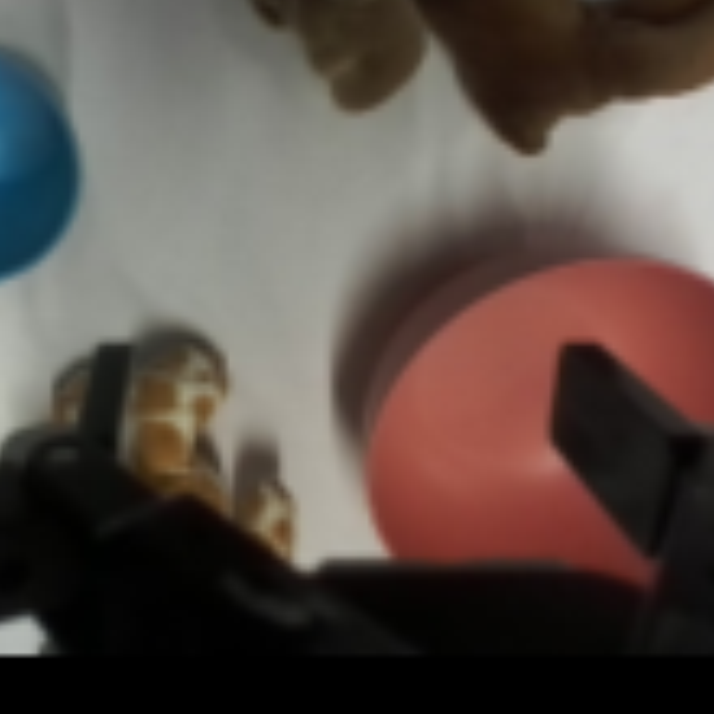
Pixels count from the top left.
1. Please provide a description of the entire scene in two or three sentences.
A black gripper extends over a white surface, with one of its fingers above a round, reddish-pink object that resembles a bowl or plate. A patterned item in brown and cream lies near the other finger, and part of a rounded blue object is visible at the left edge. Brown, irregularly shaped items appear along the top of the view.
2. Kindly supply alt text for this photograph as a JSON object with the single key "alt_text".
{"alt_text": "Wrist-camera view of a black gripper above a white surface with a round reddish-pink object, a partly visible blue object and brown items."}
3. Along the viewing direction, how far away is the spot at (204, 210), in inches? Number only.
12.9
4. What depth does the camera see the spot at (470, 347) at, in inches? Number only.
15.2
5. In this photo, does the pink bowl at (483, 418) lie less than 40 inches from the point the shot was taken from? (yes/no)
yes
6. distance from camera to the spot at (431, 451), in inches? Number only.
15.9
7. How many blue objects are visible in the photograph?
One blue object
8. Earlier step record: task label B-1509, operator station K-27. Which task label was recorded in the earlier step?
The recorded task label was B-1509.
